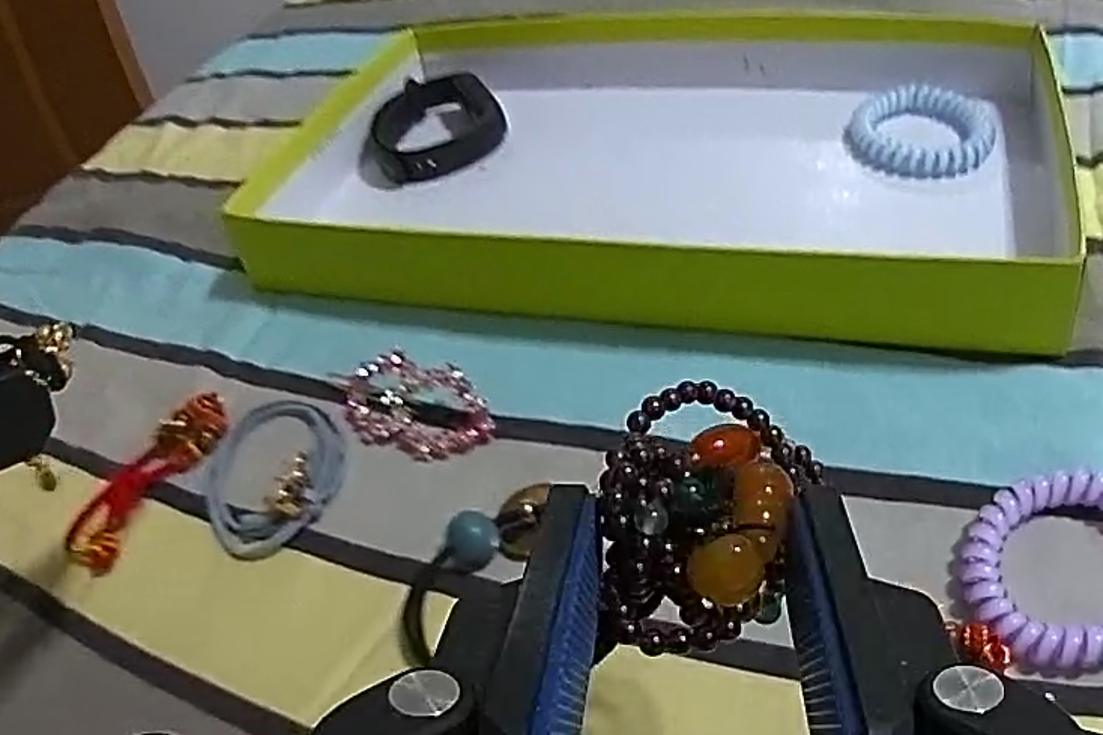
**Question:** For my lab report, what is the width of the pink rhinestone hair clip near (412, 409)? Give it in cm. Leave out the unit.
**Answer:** 2.5

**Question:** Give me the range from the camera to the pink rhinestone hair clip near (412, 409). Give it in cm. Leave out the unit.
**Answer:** 25.6

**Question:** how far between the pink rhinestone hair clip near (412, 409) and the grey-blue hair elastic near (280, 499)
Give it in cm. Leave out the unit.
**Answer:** 4.7

